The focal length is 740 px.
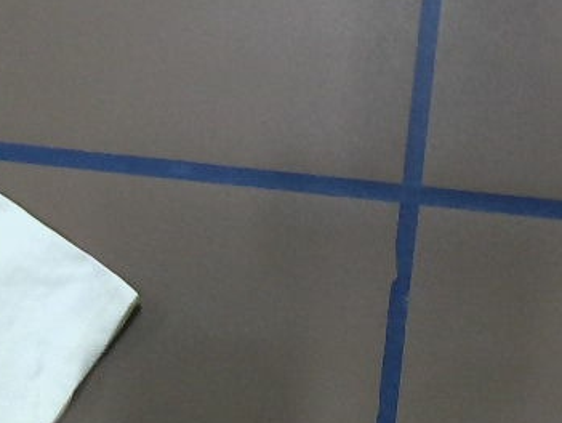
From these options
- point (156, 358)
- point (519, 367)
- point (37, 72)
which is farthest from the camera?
point (37, 72)

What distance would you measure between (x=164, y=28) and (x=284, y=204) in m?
0.115

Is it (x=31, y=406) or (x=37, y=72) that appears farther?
(x=37, y=72)

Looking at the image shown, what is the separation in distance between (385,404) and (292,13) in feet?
0.691

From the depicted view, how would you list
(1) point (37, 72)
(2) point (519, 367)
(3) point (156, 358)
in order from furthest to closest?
(1) point (37, 72) > (3) point (156, 358) > (2) point (519, 367)

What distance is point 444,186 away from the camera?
0.379 m

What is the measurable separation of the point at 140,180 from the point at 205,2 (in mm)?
101

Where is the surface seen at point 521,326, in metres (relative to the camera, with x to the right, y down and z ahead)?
(0.122, 0.058, 0.363)

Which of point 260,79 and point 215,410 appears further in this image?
point 260,79

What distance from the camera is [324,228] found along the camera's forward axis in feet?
1.259

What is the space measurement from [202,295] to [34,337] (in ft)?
0.291

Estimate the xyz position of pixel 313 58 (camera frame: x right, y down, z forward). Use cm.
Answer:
(1.7, -8.0, 39.9)

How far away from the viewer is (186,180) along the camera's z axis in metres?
0.397

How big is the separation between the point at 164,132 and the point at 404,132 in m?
0.126

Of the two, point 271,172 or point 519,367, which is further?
point 271,172

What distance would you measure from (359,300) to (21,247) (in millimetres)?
178

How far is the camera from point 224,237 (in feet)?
1.278

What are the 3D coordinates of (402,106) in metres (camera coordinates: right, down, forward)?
(0.064, -0.055, 0.389)

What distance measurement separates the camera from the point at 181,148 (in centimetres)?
40.0

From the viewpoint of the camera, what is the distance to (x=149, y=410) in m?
0.380

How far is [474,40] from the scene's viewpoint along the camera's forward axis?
38.9 cm

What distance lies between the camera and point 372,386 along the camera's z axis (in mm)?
367

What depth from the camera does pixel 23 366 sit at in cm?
39.1
